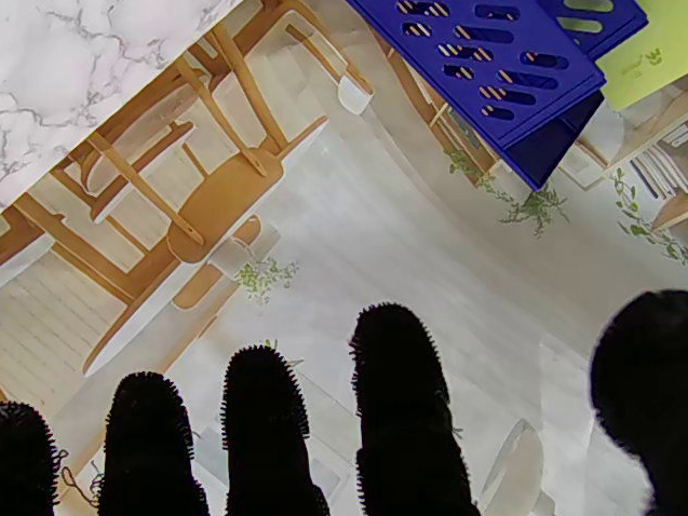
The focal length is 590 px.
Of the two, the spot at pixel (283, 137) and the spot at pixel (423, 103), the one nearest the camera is the spot at pixel (283, 137).
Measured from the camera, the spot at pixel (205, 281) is 63.1 centimeters away.
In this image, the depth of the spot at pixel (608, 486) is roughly 73.4 centimeters.
